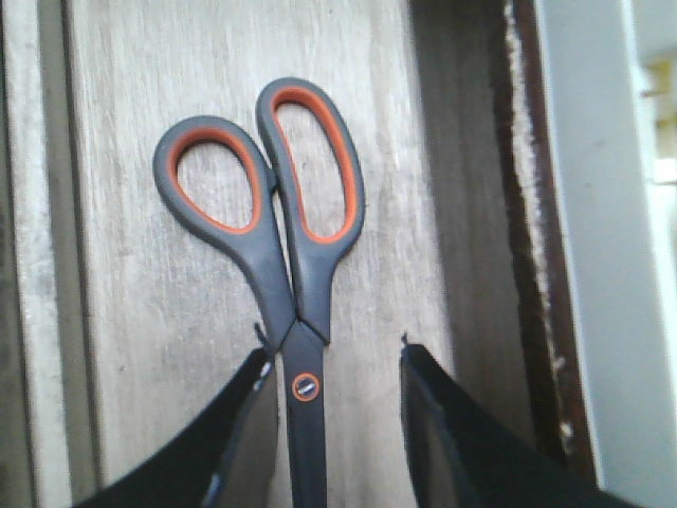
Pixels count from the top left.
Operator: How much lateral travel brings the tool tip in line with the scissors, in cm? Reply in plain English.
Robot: The sideways correction needed to align the end effector with the scissors is 1.7cm to the left.
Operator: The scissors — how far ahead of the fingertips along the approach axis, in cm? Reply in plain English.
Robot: Moving straight along its axis, the tool tip reaches the level of the scissors after 8.5cm.
